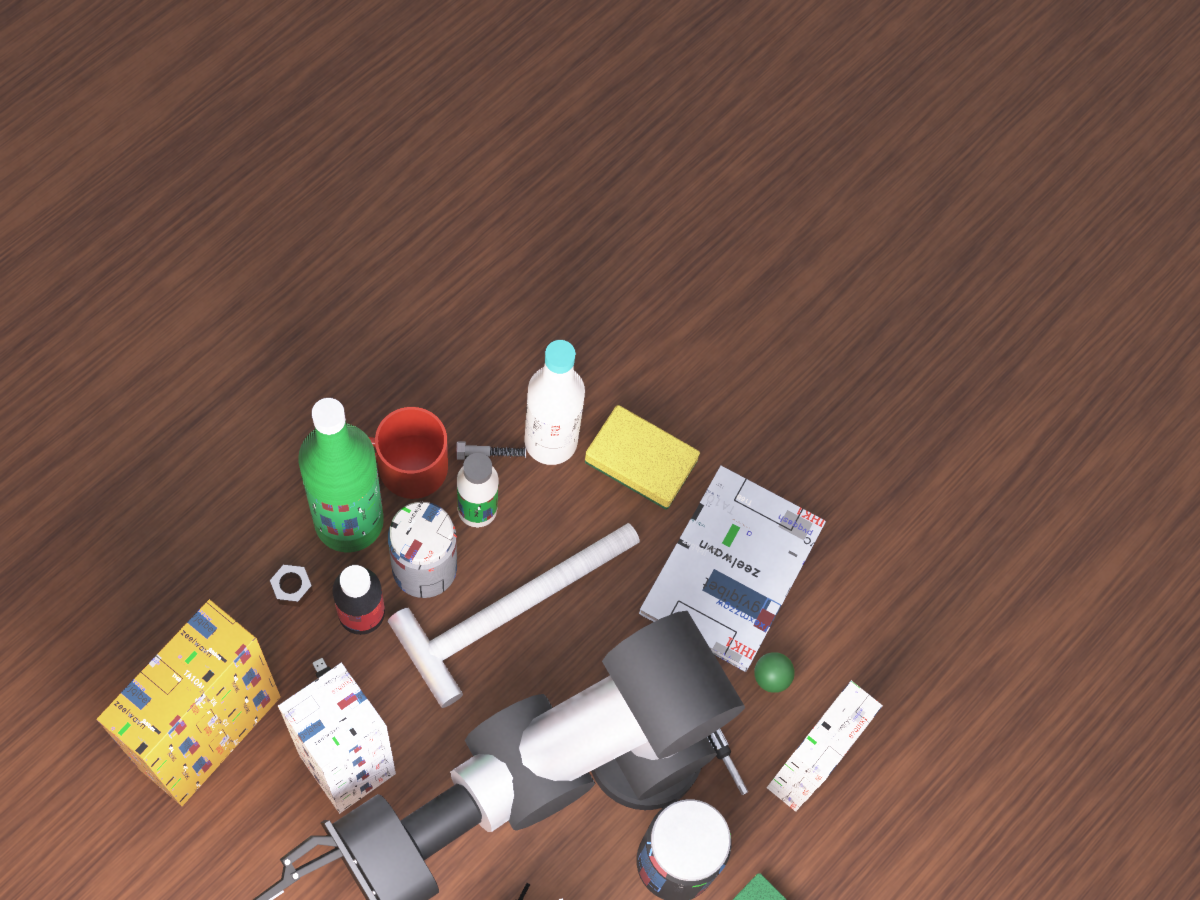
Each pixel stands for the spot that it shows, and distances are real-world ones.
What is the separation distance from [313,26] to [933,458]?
916 millimetres

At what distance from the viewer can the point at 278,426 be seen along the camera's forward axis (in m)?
1.99

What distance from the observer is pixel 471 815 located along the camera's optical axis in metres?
1.70

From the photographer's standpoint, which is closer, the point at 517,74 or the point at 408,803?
the point at 408,803

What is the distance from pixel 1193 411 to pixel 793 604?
536mm

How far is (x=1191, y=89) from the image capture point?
223.5 centimetres

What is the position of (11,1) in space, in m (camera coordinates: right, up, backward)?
(-0.716, 0.546, -2.169)

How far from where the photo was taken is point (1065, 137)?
2.20 m

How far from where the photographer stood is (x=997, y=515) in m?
2.00

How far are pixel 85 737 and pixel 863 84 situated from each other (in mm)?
1196

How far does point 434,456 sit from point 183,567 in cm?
29.7

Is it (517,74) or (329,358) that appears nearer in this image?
(329,358)

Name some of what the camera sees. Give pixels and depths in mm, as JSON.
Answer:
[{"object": "jar", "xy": [683, 850], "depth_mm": 1701}]

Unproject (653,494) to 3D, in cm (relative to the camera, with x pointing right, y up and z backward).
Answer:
(5.9, -4.9, -196.1)

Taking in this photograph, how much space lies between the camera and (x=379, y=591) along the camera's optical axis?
72.35 inches

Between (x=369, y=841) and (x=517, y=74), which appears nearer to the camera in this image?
(x=369, y=841)

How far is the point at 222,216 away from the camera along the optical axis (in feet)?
6.82

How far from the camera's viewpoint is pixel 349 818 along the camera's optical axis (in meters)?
1.67
